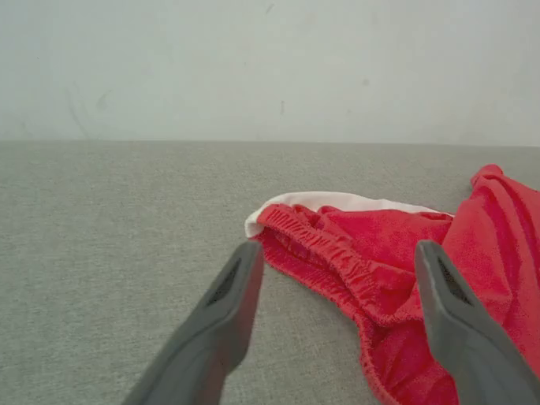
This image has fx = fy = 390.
In terms of distance to the camera, between the spot at 39,217 and the spot at 50,31 the larger belongs to the spot at 50,31.
The spot at 403,258 appears at a camera distance of 240 mm.
Between the spot at 117,94 and the spot at 500,268, the one lying at greater depth is the spot at 117,94.
Of the spot at 428,369 and the spot at 311,24, the one sitting further away is the spot at 311,24.
The Euclidean distance from the spot at 50,31 to the spot at 311,24 measures 302 mm.
The 3D distance between the spot at 428,369 and the spot at 117,94 comes to 493 mm.
Measured point to point, the spot at 403,258 and the spot at 39,217 are 244 mm apart.
